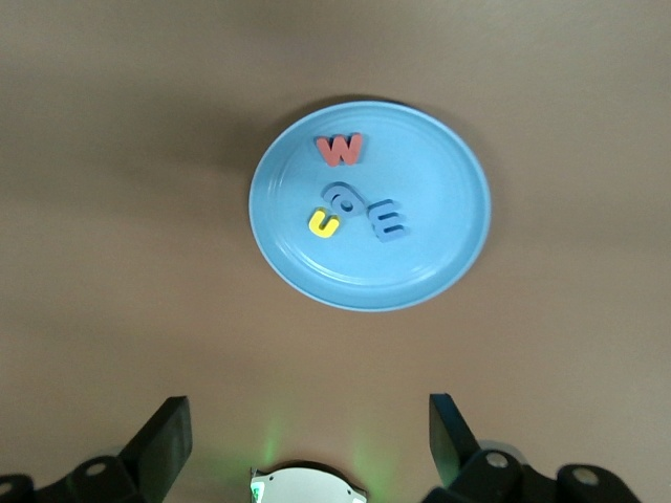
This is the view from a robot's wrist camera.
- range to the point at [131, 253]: 41.3 cm
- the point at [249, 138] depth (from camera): 33.2 cm
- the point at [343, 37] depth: 28.2 cm
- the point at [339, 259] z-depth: 38.6 cm
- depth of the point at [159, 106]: 32.4 cm
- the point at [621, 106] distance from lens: 28.8 cm
